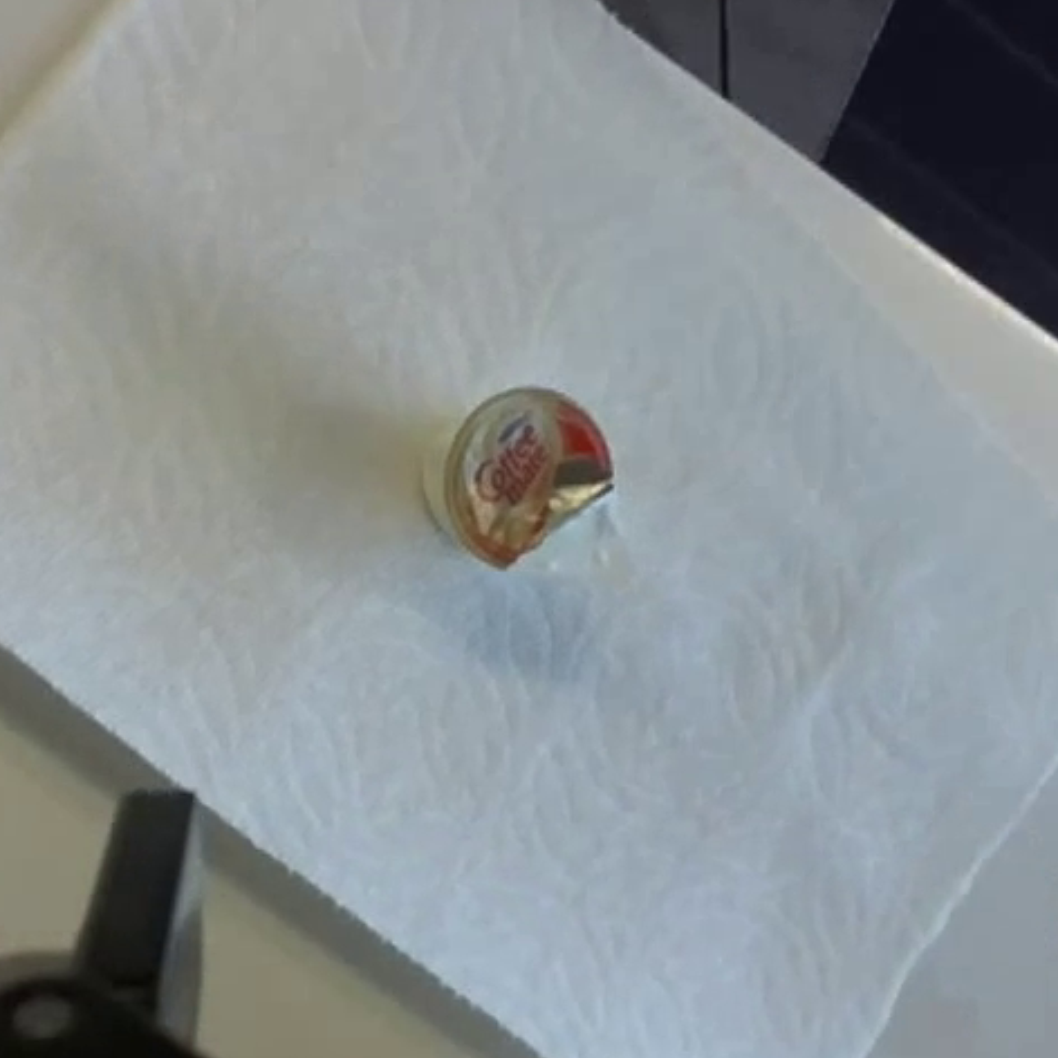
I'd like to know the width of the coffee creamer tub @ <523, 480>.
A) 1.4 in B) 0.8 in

A

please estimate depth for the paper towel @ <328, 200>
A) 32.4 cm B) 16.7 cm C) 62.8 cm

A

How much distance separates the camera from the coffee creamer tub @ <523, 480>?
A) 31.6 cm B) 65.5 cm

A

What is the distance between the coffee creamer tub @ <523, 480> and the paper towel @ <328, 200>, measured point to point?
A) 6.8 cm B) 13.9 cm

A

